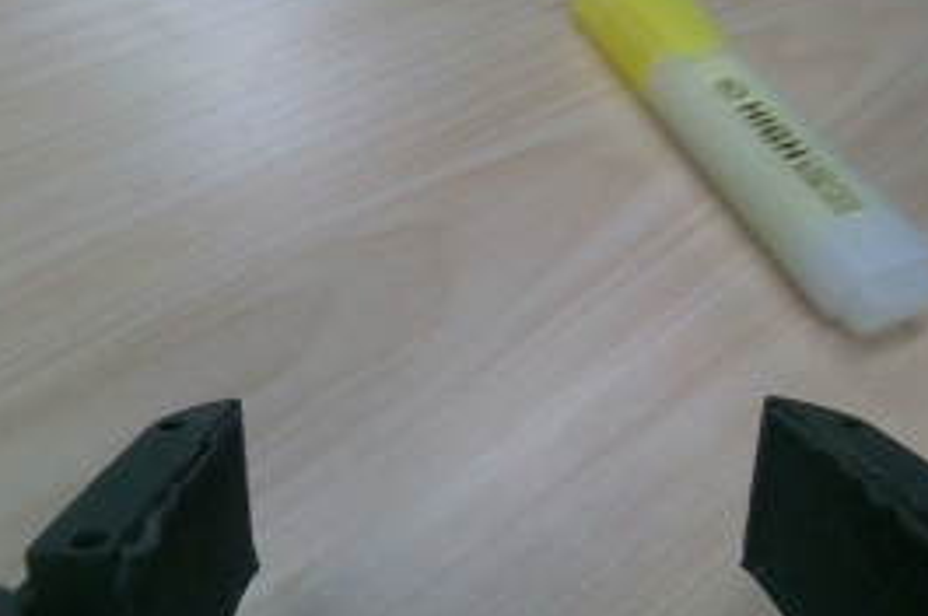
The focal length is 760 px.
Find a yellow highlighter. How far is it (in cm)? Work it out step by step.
Pixel: (758, 148)
Endpoints: (715, 183), (791, 110)
Span in the image = sqrt((791 - 715)**2 + (183 - 110)**2) = 105 px
True span ~ 2.4 cm
Distance from the camera = focal length * true span / span in the image = 760 * 2.4 / 105 = 17.4 cm
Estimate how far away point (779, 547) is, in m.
0.09
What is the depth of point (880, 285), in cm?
14.8
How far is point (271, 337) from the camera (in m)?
0.15
